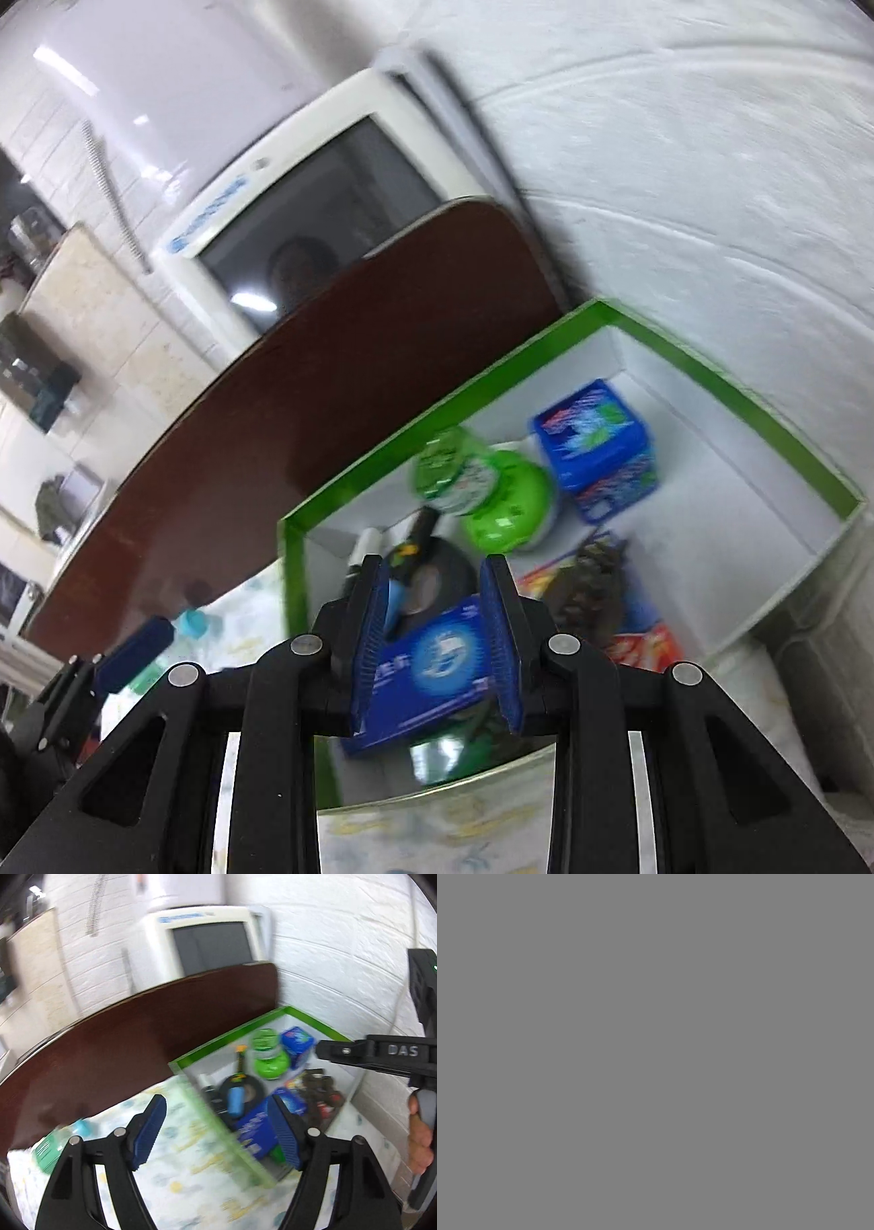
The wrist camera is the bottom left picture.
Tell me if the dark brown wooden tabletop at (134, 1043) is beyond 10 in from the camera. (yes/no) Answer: No
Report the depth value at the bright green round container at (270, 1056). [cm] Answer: 23.7 cm
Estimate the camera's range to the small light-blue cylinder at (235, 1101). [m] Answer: 0.219 m
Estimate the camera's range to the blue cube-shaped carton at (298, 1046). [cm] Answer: 26.0 cm
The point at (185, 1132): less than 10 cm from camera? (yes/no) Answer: No
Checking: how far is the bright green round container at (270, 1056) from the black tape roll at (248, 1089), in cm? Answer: 6.1 cm
